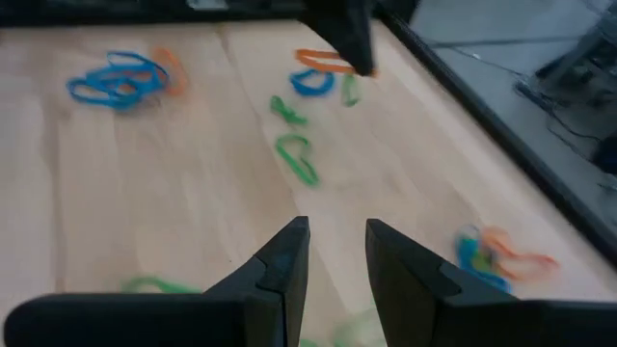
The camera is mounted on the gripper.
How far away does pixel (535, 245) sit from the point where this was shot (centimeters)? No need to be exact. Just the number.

33

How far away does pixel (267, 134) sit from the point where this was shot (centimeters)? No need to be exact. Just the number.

34

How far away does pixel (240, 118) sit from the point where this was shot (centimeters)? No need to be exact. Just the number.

35

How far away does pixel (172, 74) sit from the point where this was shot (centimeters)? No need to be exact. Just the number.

37

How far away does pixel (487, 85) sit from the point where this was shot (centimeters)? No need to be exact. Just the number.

229

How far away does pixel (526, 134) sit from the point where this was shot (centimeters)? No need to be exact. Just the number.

203

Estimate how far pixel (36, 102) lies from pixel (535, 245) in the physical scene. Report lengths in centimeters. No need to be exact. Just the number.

53

